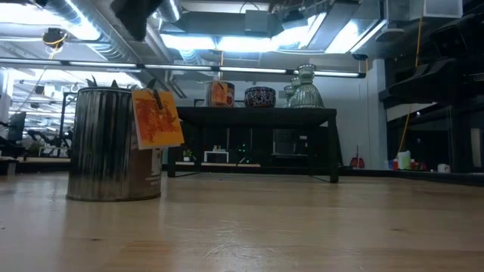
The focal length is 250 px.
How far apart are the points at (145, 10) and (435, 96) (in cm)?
37.8
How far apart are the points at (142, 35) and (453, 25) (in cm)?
39.4
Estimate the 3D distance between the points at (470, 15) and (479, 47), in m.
0.043
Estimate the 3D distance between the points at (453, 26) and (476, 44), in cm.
3.8
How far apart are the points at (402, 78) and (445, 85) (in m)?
0.109
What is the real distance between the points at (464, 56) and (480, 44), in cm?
2.3
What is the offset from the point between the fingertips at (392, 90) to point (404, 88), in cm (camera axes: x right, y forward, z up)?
1.2, -0.8, 0.1
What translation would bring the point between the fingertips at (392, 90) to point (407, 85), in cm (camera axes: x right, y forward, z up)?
1.6, -0.9, 0.5
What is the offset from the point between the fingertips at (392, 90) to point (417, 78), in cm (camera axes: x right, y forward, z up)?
2.7, -1.3, 1.3
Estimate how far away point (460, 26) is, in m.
0.327
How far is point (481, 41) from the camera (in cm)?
32.4
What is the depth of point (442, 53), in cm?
37.2
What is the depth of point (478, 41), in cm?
32.9
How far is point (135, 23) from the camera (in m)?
0.229
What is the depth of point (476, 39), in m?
0.323
